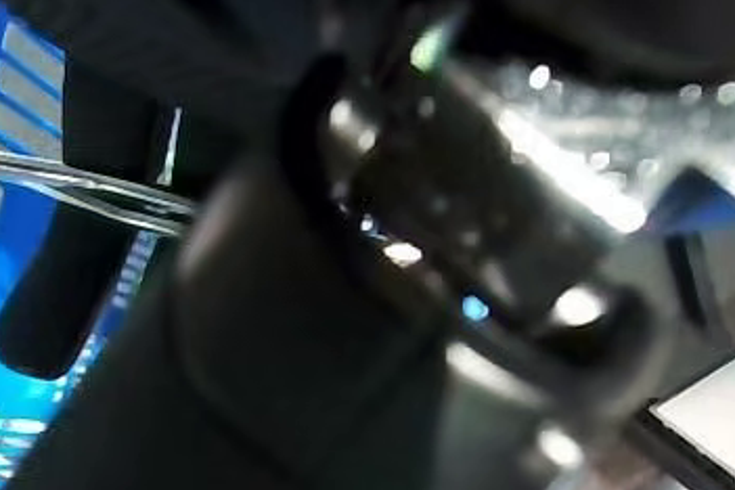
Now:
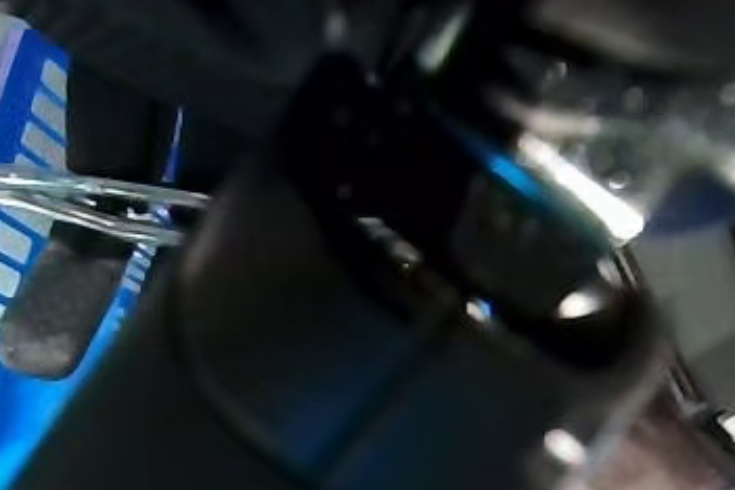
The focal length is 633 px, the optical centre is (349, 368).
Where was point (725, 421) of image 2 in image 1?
[657, 409]
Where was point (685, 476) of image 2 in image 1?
[620, 464]
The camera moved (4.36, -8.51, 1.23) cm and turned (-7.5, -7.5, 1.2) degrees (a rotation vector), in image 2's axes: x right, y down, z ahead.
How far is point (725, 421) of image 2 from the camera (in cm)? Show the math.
Same point in image 1: (657, 409)
Lens distortion: small
With the camera's turn undone = (657, 409) rotated by (7.5, 7.5, -1.2) degrees = (767, 318)
Disparity in y = 318 − 421 = -103 px
Pixels from centre = 318 − 368 = -50 px
Depth = (focal length × move down − pixels from centre × move ahead) / disparity = (633 × (-8.51) − (-50) × 1.23) / (-103) = (-5386.83 − (-61.5)) / (-103) = -5325.33 / (-103) = 51.7 cm
